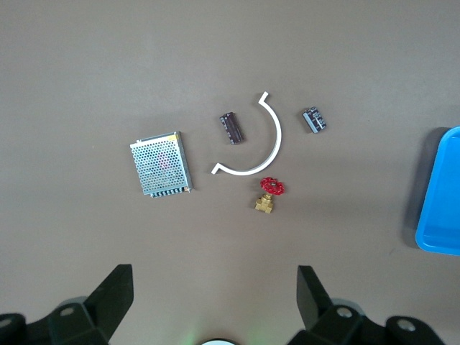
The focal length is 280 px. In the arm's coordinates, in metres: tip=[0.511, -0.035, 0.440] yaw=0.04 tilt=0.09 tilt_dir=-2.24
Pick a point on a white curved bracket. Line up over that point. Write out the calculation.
White curved bracket: at (243, 172)
Spot straight below the gripper: (239, 173)
Error right in the image ≈ 0.007 m
Error up in the image ≈ 0.001 m
Image right, in the arm's axes = (cos(yaw), sin(yaw)) = (cos(0.04), sin(0.04)) = (0.999, 0.040)
Image up, in the arm's axes = (-sin(yaw), cos(yaw)) = (-0.040, 0.999)
Move = error right * image right + error up * image up = 0.007 * (0.999, 0.040) + 0.001 * (-0.040, 0.999) = (0.007, 0.001) m
Target = tip + move = (0.511, -0.035) + (0.007, 0.001) = (0.518, -0.034) m
Length of the move = sqrt(0.007^2 + 0.001^2) = 0.007 m
Lined up before moving (within 0.02 m)? 0.007 < 0.02, so yes
